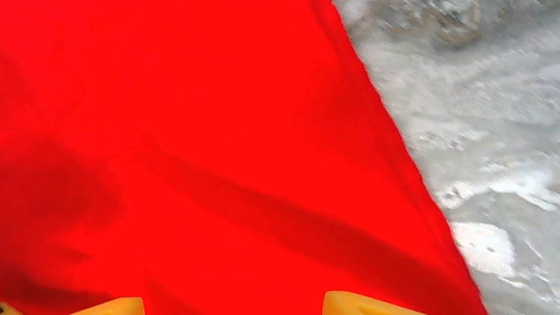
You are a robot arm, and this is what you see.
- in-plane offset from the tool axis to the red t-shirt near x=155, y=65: left: 1.7 in, then up: 0.8 in
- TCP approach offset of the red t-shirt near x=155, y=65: 6.5 in
